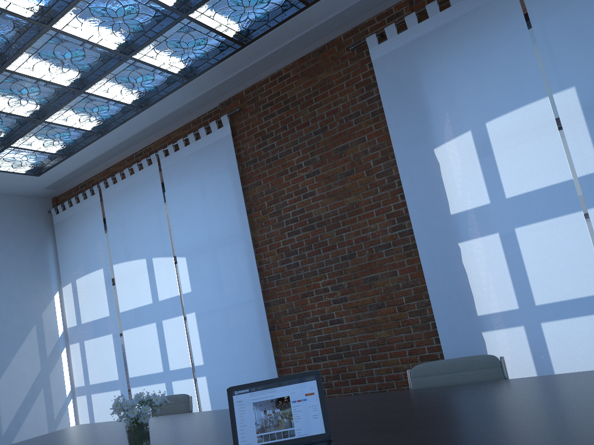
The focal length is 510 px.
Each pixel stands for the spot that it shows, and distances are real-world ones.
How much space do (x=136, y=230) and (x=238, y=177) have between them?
6.07 ft

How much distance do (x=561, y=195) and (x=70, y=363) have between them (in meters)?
6.89

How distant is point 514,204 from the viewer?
408 cm

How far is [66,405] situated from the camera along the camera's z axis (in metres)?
7.43

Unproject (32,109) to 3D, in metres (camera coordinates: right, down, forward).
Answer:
(-2.76, -1.39, 5.35)

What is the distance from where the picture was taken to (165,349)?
252 inches

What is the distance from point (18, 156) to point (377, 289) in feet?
15.6

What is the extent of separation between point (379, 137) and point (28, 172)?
4.88m

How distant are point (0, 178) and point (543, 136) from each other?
21.6 feet

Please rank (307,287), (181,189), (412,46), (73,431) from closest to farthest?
(73,431)
(412,46)
(307,287)
(181,189)

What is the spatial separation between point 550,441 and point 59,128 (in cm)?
591

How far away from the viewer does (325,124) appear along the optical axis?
5.20 m

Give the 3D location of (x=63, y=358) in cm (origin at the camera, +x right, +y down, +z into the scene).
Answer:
(-344, 171, 757)

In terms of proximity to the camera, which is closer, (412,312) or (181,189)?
(412,312)

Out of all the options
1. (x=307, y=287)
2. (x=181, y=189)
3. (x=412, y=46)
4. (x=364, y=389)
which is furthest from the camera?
(x=181, y=189)

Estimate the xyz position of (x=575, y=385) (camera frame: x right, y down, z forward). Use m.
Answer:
(1.16, 0.59, 2.13)

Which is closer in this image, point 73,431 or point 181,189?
point 73,431

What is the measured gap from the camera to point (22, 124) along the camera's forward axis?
5.61m

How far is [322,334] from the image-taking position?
5175mm

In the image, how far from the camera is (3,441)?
21.8 ft

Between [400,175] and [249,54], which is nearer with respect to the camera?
[400,175]

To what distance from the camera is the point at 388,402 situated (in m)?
2.60

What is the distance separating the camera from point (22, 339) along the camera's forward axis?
23.5 ft
